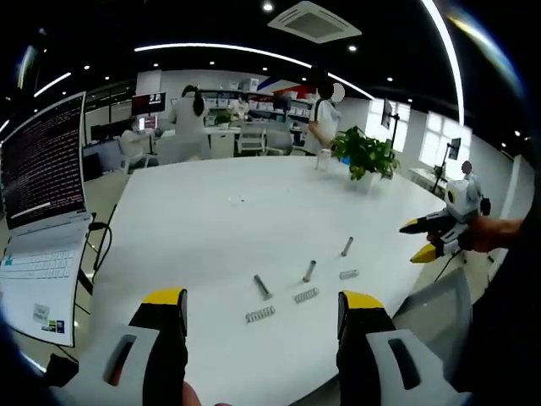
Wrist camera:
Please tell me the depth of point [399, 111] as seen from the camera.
3840 mm
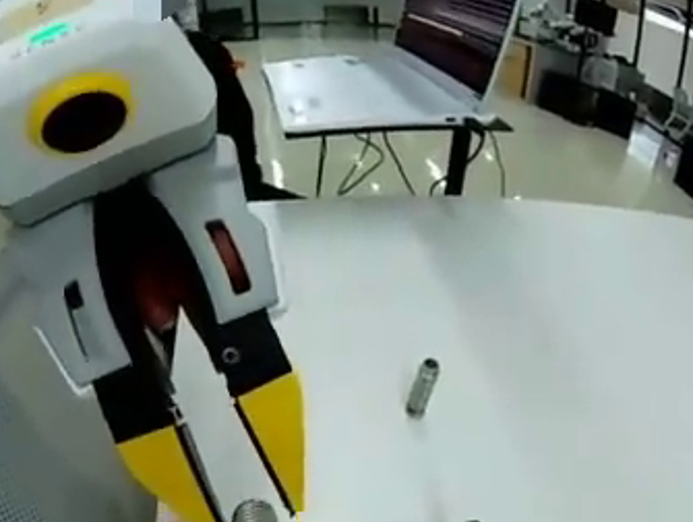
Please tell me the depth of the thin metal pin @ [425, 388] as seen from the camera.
316 mm
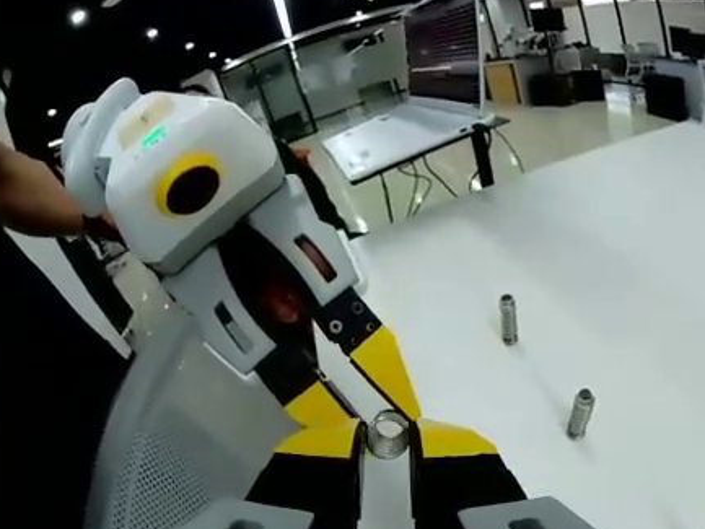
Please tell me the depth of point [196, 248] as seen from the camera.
147 mm
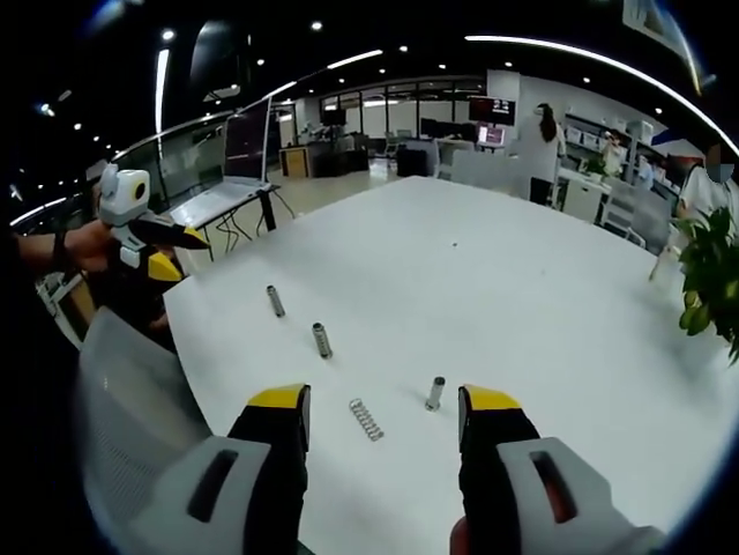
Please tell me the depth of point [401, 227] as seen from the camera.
648 mm
